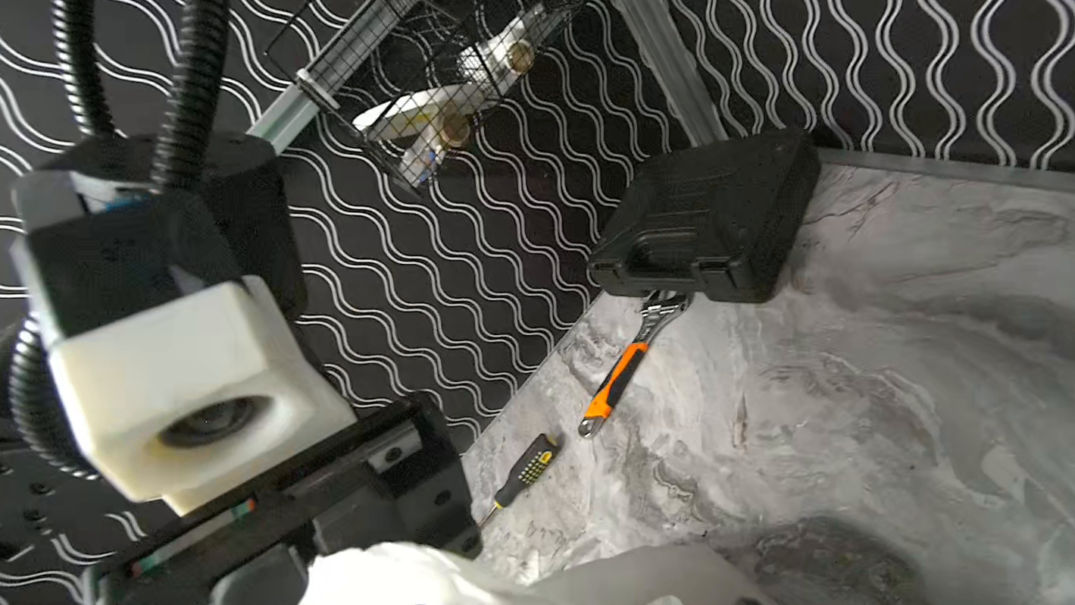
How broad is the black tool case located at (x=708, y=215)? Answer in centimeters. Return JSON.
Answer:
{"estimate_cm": 22.4}
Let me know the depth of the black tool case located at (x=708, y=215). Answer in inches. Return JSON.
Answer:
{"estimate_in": 21.8}
